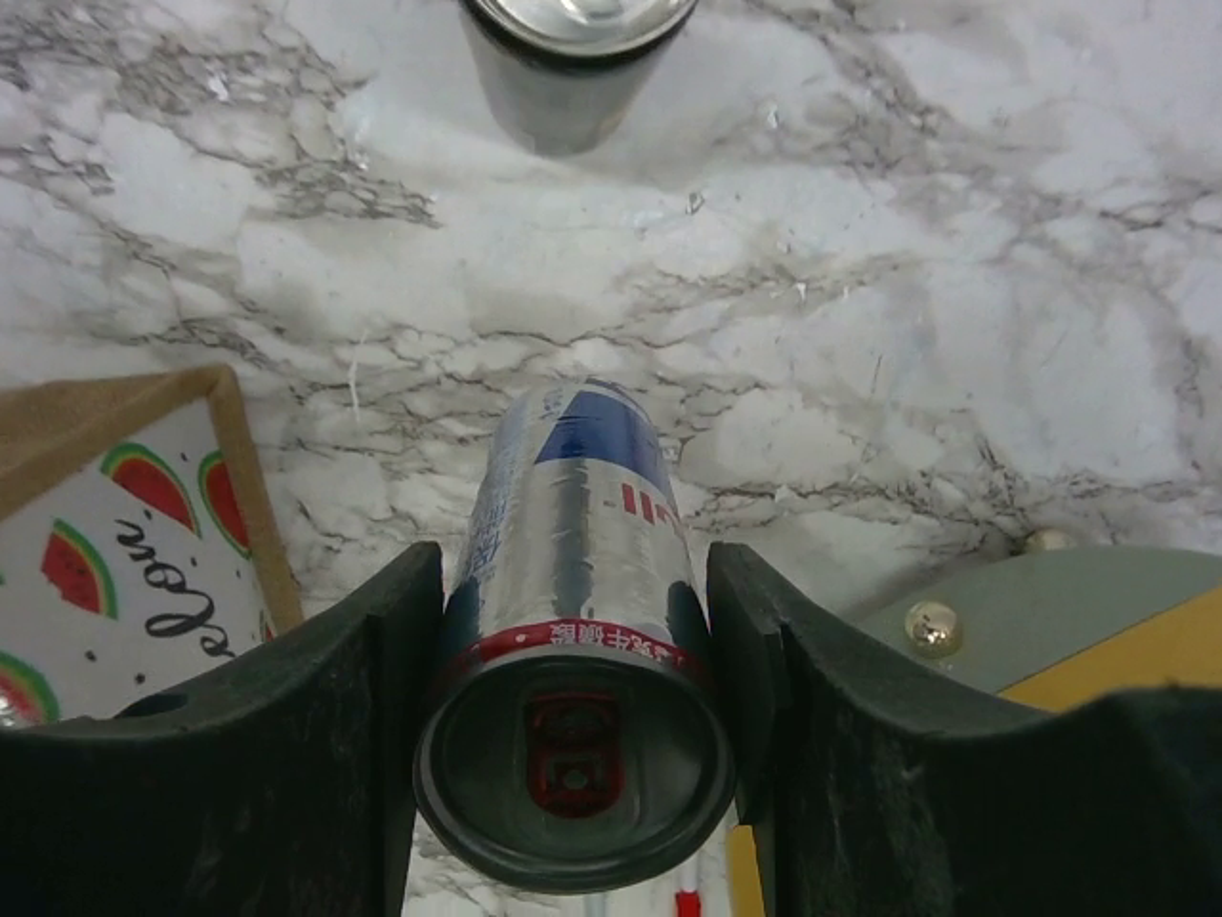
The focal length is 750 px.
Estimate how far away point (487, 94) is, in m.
0.282
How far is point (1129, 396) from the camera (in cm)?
34.6
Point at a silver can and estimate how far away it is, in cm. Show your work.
Pixel: (575, 768)
Edge pixels: (440, 664), (701, 614)
Size in pixels = sqrt((701 - 440)^2 + (664 - 614)^2) = 266 px
Real size ≈ 4.3 cm
Depth = focal length * real size / size in pixels = 750 * 4.3 / 266 = 12.1 cm
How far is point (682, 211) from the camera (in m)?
0.304
